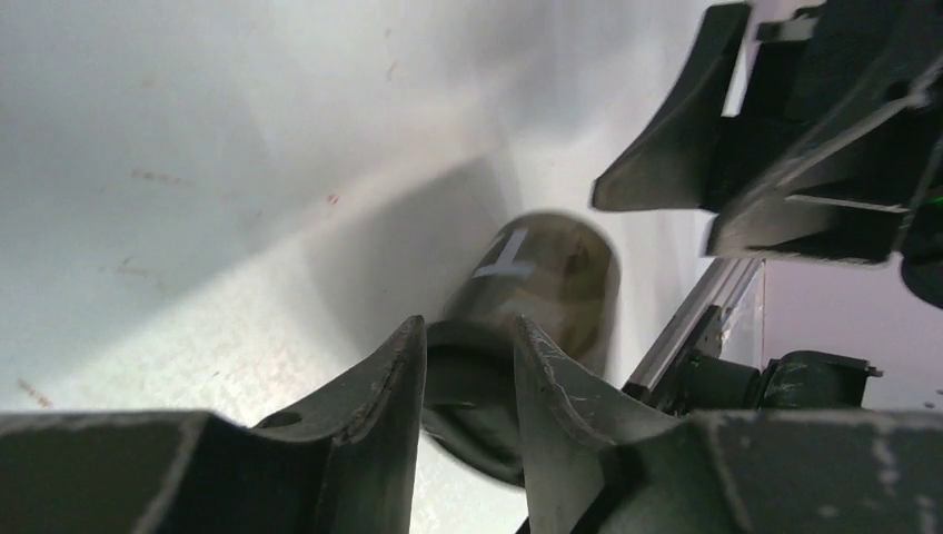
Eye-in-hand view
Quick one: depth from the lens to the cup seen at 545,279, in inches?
It's about 7.8 in away.

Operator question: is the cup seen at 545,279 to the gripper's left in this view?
No.

